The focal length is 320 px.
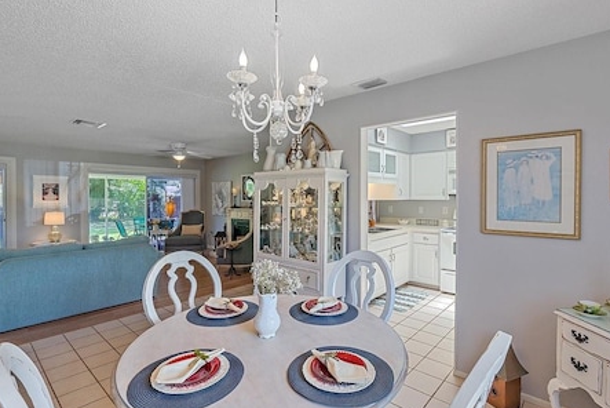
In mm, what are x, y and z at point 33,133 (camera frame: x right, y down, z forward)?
(-4134, -1072, 5197)

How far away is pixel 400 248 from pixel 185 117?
3.37 m

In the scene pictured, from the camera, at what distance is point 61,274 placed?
12.2ft

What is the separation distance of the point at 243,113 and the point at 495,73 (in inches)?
73.1

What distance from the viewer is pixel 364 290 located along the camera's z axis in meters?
3.50

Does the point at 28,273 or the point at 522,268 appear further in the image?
the point at 28,273

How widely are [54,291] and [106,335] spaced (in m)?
0.92

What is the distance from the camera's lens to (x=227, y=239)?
6754mm

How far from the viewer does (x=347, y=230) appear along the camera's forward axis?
3.28 metres

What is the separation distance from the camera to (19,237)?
6.20 metres

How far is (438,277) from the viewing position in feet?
14.6

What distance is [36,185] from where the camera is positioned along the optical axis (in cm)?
641

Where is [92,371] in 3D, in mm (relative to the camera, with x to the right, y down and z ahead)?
(-1697, 1358, 2649)

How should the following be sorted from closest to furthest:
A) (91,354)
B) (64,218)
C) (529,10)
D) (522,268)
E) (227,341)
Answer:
(227,341) → (529,10) → (522,268) → (91,354) → (64,218)

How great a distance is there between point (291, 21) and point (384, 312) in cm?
181

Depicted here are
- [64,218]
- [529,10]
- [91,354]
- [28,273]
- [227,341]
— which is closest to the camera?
[227,341]

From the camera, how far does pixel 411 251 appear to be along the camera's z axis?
4742mm

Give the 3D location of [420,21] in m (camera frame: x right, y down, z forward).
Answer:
(0.67, -1.04, 1.84)

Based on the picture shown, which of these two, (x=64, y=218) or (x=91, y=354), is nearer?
(x=91, y=354)

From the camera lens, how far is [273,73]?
2.62 metres

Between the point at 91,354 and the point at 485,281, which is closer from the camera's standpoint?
the point at 485,281

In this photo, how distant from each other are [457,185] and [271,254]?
7.00 feet

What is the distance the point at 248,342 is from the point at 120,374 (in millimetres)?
485
